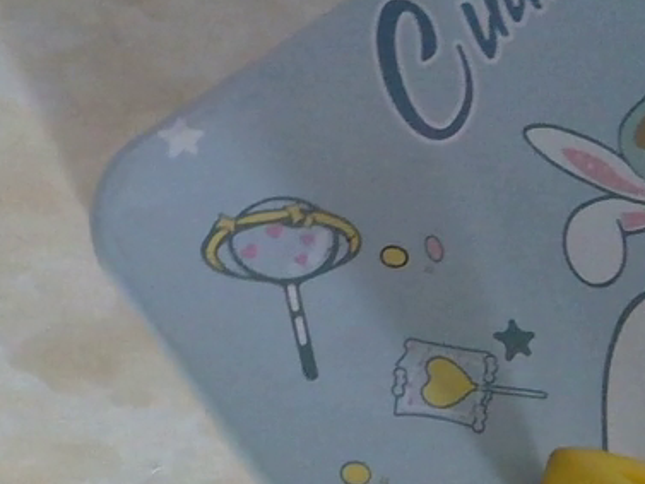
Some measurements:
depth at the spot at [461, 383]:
9.6 centimeters
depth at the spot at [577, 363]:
10.0 centimeters
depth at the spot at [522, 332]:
9.9 centimeters
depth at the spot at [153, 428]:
15.6 centimeters
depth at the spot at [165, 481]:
15.4 centimeters
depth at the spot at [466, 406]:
9.6 centimeters
